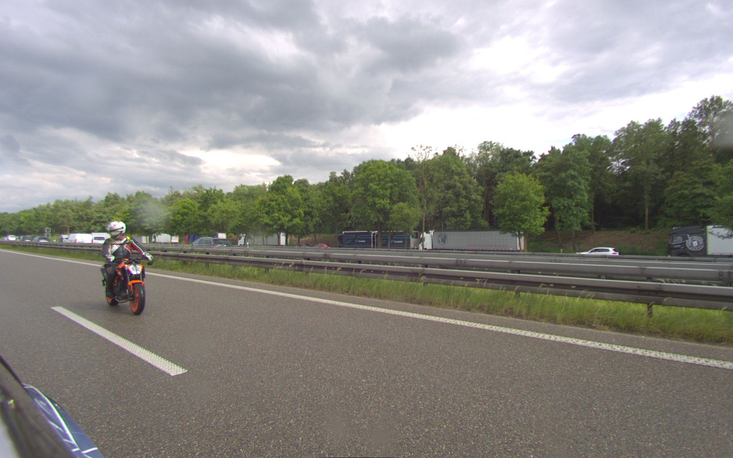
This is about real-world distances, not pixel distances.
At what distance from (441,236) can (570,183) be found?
19495 mm

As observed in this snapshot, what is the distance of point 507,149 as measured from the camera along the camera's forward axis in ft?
249

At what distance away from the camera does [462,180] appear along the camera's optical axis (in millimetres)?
64340

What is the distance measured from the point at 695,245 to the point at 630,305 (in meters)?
43.6

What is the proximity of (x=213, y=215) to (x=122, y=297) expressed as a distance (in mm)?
70796

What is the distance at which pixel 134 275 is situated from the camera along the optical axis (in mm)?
7870

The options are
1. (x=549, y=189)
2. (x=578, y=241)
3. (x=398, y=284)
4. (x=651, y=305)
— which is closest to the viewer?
(x=651, y=305)

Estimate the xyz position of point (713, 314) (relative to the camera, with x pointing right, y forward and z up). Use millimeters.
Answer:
(5257, 5672, -1254)

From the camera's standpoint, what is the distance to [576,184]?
176ft

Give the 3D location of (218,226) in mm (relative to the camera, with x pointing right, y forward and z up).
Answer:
(-28863, 77424, 164)

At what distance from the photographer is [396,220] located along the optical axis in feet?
144

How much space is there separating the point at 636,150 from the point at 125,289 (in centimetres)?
6716

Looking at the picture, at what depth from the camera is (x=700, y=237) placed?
38.5 m

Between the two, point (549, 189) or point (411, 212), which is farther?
point (549, 189)

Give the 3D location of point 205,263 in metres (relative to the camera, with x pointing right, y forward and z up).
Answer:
(-6.42, 15.74, -1.44)

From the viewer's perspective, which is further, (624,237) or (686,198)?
(624,237)

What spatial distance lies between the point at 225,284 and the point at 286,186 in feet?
172

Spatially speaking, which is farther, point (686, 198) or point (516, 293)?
point (686, 198)

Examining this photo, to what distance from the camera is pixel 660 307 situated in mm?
5489

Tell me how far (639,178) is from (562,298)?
243 feet

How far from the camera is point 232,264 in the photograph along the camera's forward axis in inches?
513

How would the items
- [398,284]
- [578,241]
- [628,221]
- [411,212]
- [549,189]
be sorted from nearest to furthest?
[398,284], [411,212], [549,189], [578,241], [628,221]

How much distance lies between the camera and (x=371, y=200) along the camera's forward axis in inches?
1812
